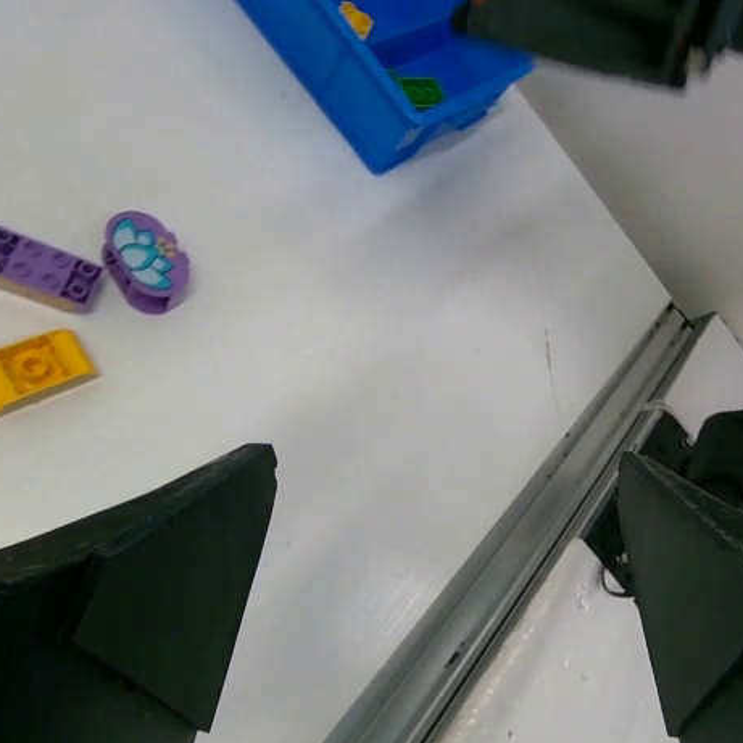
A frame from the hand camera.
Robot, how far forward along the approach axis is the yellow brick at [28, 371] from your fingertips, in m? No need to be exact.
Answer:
0.16 meters
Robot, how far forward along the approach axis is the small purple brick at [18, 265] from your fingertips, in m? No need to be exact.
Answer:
0.21 meters
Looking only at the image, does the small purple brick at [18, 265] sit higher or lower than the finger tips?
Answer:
Higher
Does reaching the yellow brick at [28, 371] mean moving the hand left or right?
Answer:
Left
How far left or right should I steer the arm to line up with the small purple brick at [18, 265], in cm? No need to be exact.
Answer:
27 centimeters left
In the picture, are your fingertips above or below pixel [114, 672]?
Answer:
Above
